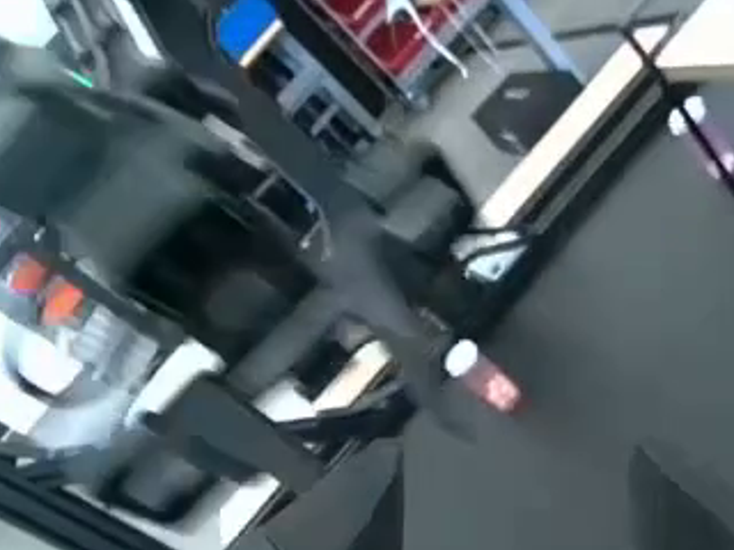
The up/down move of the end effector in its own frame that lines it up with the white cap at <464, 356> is 15 centimeters down.
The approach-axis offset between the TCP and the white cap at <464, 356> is 42 centimeters.
